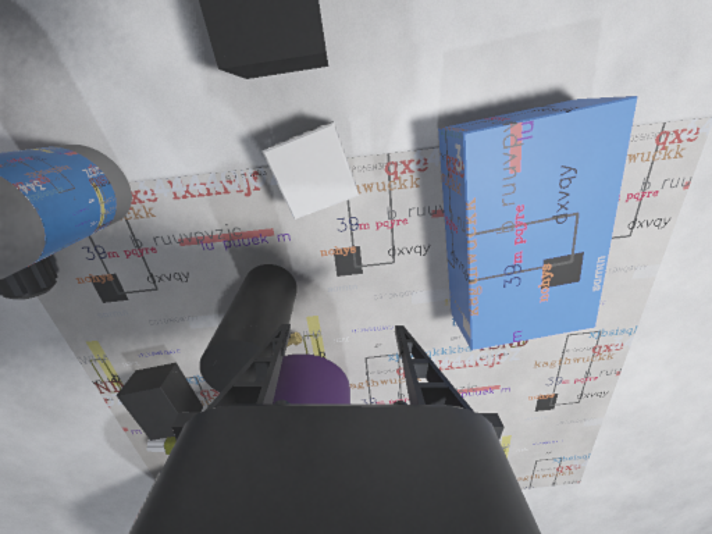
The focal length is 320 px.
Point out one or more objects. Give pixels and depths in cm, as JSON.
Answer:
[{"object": "bottle", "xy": [56, 200], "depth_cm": 14.0}, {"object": "cylinder", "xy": [248, 323], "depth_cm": 15.6}, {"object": "block", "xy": [312, 170], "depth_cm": 15.5}, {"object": "box", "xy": [531, 216], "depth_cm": 16.6}]

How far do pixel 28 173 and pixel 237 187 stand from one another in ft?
0.292

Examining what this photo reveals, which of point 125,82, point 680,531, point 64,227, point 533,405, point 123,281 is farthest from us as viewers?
point 680,531

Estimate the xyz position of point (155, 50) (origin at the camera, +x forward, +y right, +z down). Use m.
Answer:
(0.161, -0.103, -0.111)

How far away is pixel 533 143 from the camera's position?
0.150 m

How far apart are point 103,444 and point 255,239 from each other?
257 mm

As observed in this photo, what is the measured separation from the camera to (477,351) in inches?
10.24

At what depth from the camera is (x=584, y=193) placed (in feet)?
0.531

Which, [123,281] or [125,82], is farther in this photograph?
[123,281]

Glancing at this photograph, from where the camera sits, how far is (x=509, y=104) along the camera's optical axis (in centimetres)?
18.1

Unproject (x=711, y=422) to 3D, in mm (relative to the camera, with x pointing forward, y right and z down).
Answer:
(319, 360, 157)

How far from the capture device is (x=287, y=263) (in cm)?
21.6

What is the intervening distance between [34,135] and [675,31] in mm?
354

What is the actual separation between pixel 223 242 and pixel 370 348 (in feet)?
0.446

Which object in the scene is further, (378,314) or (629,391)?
(629,391)

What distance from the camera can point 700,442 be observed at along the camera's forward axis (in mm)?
334

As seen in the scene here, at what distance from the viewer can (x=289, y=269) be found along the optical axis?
0.716 feet

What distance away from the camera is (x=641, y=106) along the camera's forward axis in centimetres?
18.5
